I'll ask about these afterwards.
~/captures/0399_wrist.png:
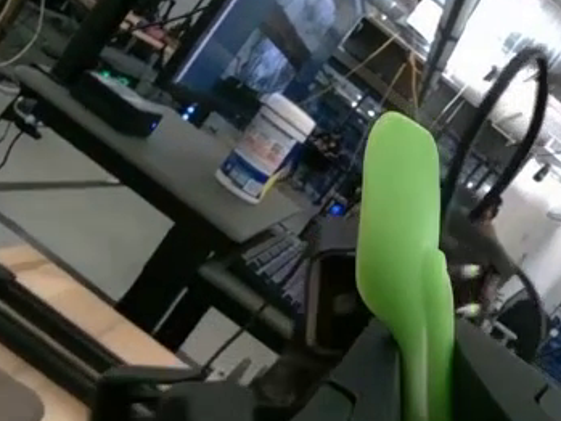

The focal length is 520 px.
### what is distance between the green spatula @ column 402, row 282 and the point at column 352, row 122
About 5035mm

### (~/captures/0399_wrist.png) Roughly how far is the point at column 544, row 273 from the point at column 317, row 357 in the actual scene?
About 4977mm

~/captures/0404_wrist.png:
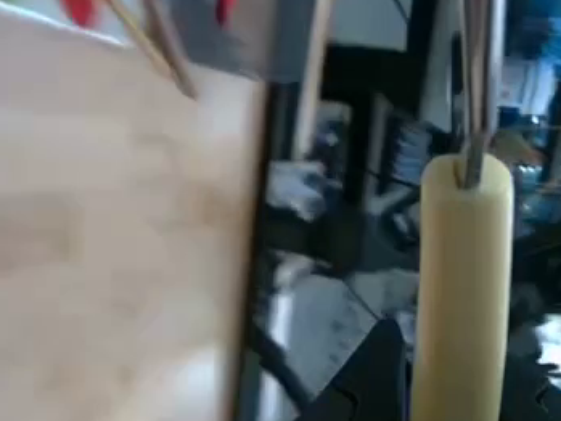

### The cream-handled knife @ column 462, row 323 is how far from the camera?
About 60mm

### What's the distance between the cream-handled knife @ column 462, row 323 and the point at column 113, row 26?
About 243mm

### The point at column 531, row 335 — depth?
About 291mm

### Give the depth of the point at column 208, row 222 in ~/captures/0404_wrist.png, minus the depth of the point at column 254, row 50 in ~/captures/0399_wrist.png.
-429mm

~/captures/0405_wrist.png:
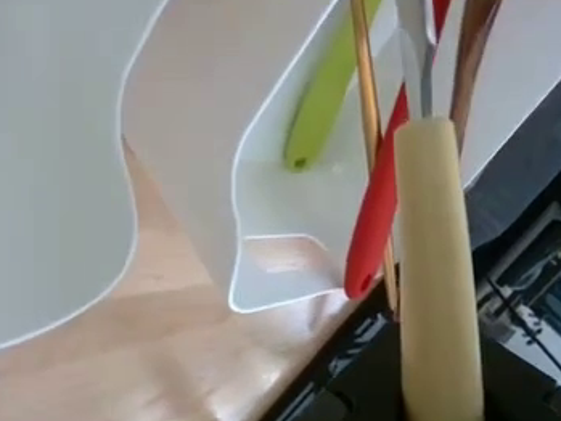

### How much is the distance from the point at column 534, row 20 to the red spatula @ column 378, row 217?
About 111mm

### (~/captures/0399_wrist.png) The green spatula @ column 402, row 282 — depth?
About 92mm

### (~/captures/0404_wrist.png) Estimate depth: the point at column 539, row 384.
About 67mm

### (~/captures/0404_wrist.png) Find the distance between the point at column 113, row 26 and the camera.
About 261mm

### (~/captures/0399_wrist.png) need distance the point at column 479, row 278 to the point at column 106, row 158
About 785mm

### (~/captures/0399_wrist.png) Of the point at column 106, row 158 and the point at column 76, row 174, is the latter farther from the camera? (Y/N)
Y

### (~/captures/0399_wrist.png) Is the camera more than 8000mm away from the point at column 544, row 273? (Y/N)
N

